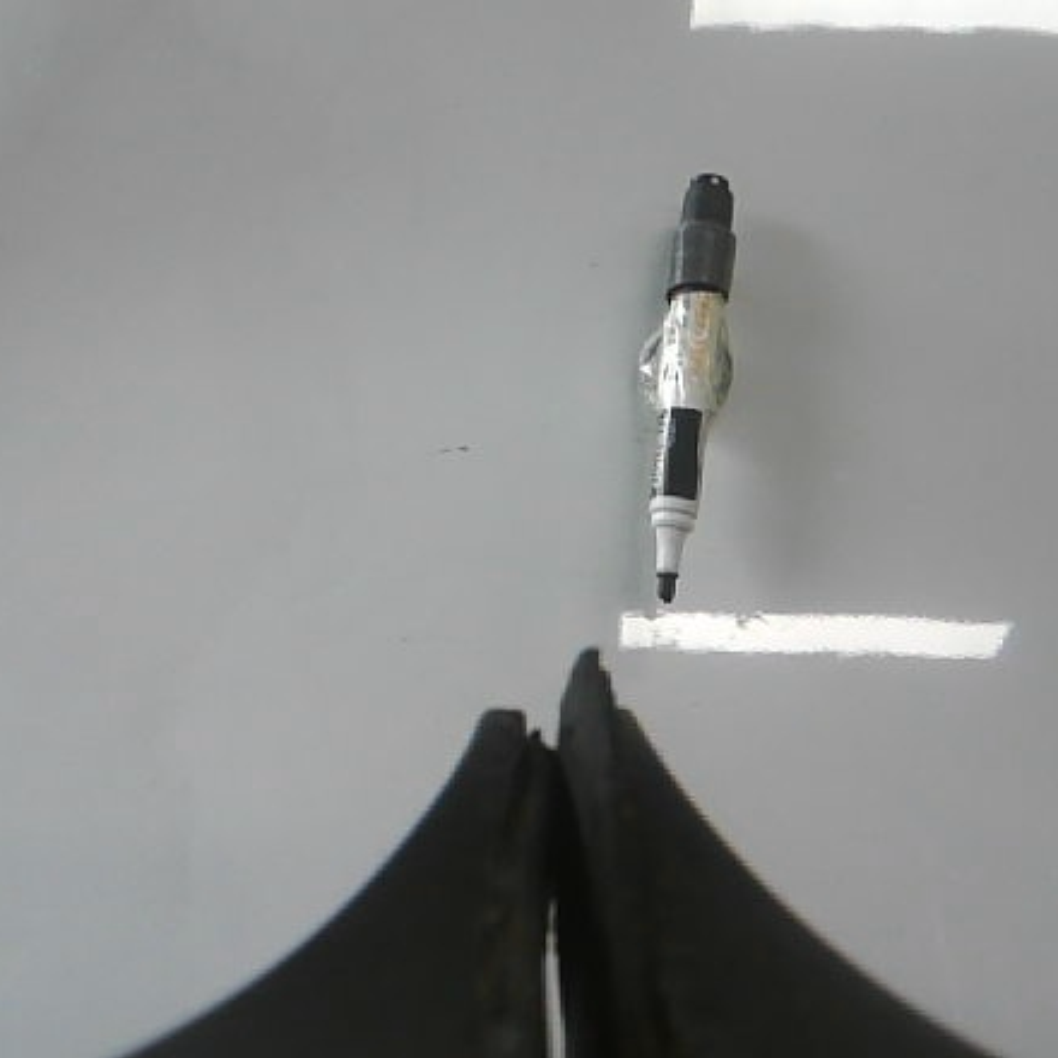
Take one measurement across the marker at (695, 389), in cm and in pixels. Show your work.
True size: about 2.7 cm
Endpoints: (640, 388), (726, 390)
Size in pixels = sqrt((726 - 640)^2 + (390 - 388)^2) = 86 px
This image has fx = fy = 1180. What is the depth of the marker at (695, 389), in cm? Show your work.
Distance = focal length * true size / size in pixels = 1180 * 2.7 / 86 = 37.0 cm
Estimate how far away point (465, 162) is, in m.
0.40
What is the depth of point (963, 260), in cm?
39.3
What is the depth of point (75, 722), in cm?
36.1
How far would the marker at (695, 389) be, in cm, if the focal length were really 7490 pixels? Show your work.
Distance = focal length * true size / size in pixels = 7490 * 2.7 / 86 = 235.2 cm
